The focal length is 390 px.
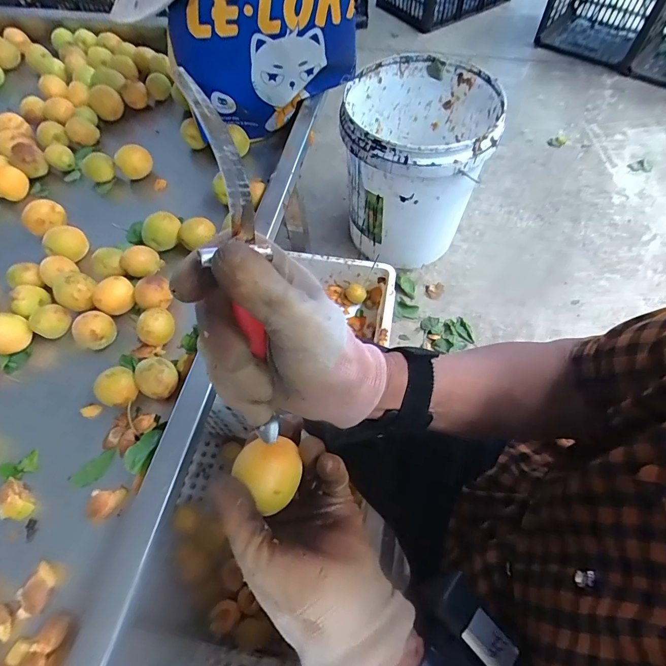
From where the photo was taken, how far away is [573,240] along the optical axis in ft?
3.520

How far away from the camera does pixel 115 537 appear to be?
1.211 feet

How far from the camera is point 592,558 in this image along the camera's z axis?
232 mm

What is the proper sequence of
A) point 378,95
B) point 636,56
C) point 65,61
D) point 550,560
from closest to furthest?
point 550,560 < point 65,61 < point 378,95 < point 636,56

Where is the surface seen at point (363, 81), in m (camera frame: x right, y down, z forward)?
(0.063, -0.522, 0.803)

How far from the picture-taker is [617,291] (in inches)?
37.67

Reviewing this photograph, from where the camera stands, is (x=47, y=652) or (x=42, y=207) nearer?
(x=47, y=652)

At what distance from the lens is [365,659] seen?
202mm

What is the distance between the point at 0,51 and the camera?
0.726 m

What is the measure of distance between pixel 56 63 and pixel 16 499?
0.735 metres

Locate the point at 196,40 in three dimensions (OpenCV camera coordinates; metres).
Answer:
(-0.164, -0.352, 0.466)

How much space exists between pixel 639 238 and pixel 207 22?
118.2cm

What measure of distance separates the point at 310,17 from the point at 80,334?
44.8 centimetres

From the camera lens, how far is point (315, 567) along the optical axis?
217mm

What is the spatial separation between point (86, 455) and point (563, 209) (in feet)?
4.243

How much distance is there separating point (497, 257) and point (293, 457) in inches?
37.63

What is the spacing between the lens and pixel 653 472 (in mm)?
206

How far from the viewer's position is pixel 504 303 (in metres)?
0.940

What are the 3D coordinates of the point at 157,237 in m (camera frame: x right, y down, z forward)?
(-0.219, -0.119, 0.482)

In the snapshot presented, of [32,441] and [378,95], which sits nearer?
[32,441]

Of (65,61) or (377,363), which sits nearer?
(377,363)

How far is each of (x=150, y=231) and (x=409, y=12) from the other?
1826mm

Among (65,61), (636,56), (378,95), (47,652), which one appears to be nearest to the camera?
(47,652)
